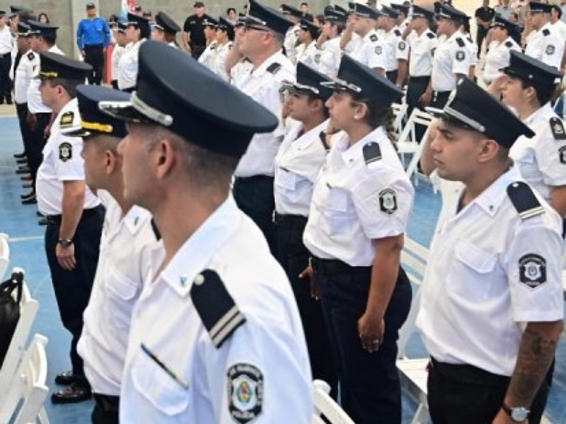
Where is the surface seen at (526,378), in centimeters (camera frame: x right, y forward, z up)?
(71, 263, -48)

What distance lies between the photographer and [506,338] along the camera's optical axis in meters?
2.75

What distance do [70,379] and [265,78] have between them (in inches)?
110

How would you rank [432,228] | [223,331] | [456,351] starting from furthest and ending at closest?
[432,228] > [456,351] > [223,331]

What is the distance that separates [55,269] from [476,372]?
8.60 ft

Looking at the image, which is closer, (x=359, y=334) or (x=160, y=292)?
(x=160, y=292)

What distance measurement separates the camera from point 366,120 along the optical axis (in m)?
3.71

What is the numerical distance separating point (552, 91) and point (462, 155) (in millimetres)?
2070

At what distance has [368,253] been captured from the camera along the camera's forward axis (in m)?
3.58

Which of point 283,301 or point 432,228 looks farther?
point 432,228

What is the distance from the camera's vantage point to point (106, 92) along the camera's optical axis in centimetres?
340

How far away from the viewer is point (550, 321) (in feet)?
8.62

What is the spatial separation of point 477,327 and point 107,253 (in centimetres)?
122

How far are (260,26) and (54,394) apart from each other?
11.2ft

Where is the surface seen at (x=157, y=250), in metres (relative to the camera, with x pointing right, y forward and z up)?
(-0.38, 2.50, -0.11)

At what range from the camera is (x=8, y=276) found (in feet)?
14.7

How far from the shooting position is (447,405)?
2.86 m

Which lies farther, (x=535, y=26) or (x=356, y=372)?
(x=535, y=26)

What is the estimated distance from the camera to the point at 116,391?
2.67 m

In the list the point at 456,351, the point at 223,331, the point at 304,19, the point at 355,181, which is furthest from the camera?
the point at 304,19

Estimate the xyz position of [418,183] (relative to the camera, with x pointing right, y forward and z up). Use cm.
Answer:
(148, 947, 34)

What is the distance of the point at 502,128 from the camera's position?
2.79 metres

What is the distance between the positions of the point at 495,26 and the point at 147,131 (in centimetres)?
893
